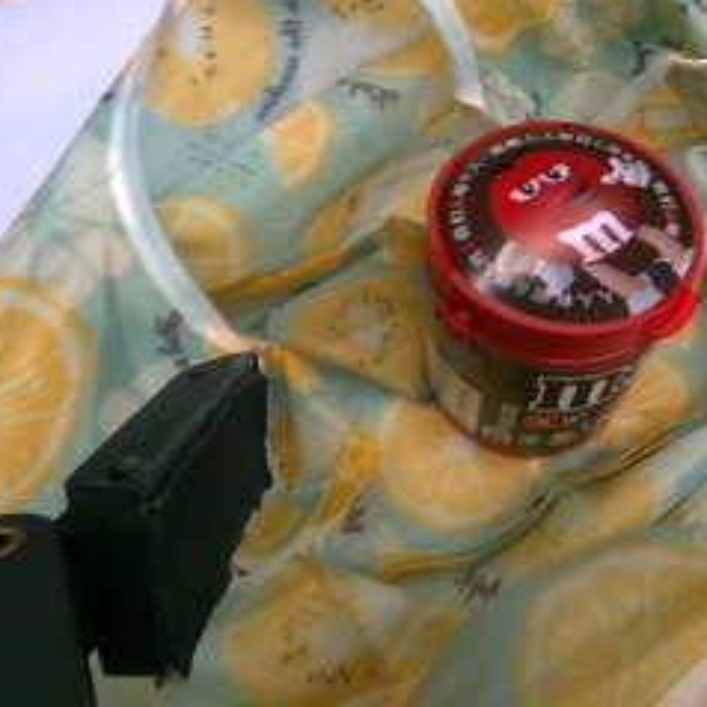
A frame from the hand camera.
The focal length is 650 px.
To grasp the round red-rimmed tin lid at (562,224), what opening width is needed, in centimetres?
6.2
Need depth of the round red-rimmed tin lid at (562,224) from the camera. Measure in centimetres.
14.4
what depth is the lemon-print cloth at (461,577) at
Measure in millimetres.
161
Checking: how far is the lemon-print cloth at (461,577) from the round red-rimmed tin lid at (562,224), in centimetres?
9.0
